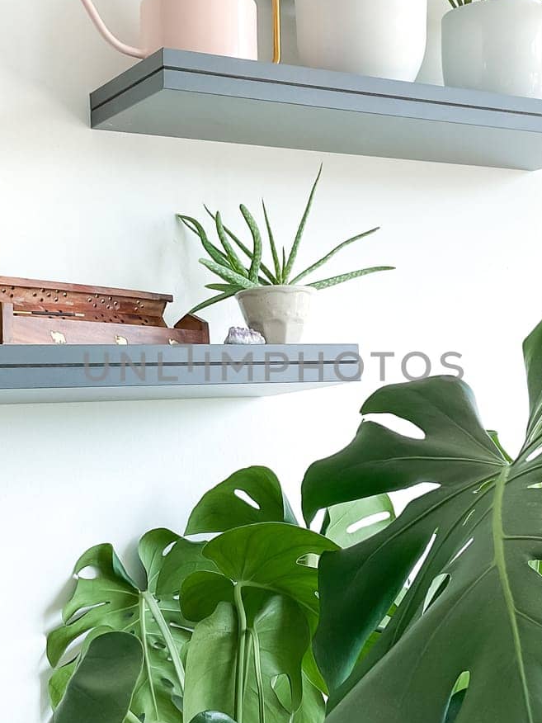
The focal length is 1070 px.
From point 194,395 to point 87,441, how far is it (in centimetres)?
13

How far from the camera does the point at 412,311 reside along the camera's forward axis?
54.8 inches

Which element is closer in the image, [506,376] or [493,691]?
[493,691]

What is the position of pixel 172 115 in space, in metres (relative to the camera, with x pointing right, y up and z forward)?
(-0.10, 0.26, 1.13)

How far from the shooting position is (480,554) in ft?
1.76

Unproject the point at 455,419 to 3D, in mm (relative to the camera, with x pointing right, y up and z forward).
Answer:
(117, -37, 681)

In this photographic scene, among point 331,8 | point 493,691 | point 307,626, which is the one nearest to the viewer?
point 493,691

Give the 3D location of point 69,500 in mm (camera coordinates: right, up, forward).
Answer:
(-217, -150, 1157)

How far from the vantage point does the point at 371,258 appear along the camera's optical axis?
137cm

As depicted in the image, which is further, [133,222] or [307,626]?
[133,222]

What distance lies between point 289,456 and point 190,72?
0.50 m

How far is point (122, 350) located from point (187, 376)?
0.07 metres

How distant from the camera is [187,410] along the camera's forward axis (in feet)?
4.08

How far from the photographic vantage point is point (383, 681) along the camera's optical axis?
468 millimetres

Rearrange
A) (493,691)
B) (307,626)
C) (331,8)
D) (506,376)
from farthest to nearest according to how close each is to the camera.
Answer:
1. (506,376)
2. (331,8)
3. (307,626)
4. (493,691)

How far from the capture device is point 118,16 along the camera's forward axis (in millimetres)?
1191

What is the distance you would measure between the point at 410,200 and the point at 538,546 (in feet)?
3.06

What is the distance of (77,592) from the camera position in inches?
44.5

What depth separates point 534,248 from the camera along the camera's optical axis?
151 centimetres

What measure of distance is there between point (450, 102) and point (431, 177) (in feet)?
0.77

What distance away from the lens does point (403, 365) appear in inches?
54.1

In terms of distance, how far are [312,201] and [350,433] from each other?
0.97 feet

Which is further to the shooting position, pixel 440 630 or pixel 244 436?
pixel 244 436
